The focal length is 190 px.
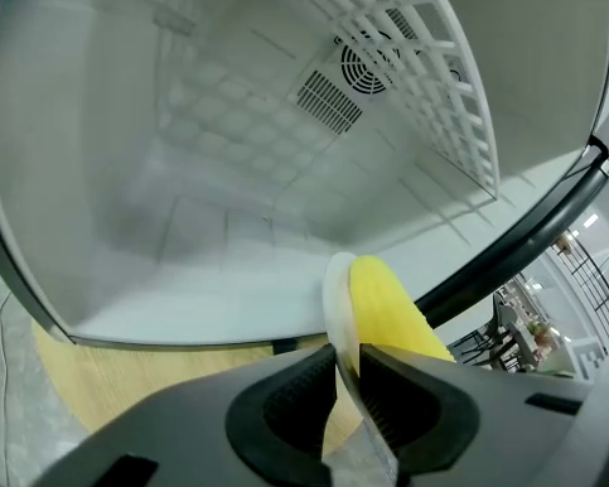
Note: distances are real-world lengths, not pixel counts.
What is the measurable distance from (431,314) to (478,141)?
24.9cm

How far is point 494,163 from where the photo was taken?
120 millimetres

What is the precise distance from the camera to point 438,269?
23.1 centimetres

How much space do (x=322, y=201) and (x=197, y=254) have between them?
0.222m

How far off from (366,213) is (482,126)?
0.864 ft

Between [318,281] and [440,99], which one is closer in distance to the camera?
[440,99]

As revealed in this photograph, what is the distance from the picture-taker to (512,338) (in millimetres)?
926

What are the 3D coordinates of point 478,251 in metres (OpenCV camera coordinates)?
(0.229, 0.008, 0.188)

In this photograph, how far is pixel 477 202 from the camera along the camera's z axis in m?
0.195

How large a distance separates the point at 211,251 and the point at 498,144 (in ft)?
1.335

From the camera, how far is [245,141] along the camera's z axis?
0.233 metres

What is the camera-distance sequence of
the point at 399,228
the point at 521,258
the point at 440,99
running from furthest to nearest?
the point at 399,228 > the point at 521,258 > the point at 440,99

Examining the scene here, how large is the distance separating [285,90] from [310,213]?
0.203m

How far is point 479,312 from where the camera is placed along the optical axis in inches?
8.27

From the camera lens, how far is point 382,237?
0.317 meters

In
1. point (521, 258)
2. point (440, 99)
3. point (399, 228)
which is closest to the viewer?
point (440, 99)

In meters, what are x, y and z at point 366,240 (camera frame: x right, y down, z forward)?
(0.116, -0.007, 0.346)

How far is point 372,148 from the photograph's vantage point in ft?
0.909

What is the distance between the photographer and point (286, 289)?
0.224 m

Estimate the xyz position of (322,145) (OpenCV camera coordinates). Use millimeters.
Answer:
(22, -143, 263)

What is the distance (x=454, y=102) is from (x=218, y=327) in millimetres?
274

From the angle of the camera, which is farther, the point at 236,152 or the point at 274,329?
the point at 236,152

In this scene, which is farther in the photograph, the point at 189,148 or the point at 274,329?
the point at 189,148
